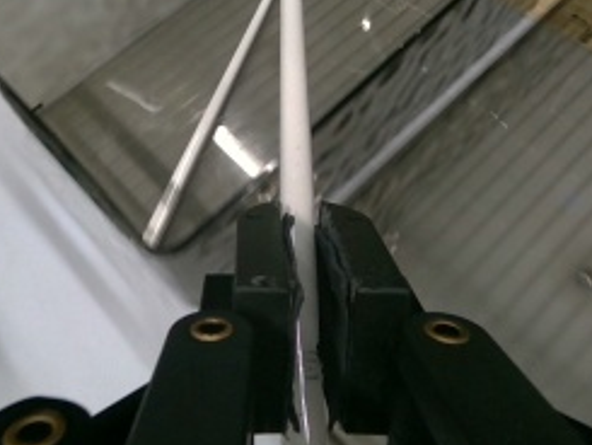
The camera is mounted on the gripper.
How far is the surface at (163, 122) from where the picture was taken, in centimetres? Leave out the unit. 27.3
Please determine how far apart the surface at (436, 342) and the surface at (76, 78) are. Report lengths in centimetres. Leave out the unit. 27.3
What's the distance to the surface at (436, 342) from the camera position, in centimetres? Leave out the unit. 6.9
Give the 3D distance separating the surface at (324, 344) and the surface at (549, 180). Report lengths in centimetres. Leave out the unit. 20.5
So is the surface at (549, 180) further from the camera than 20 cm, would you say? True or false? true
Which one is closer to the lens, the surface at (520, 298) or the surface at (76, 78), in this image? surface at (520, 298)
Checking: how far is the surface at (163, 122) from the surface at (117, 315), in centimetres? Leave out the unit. 10.4
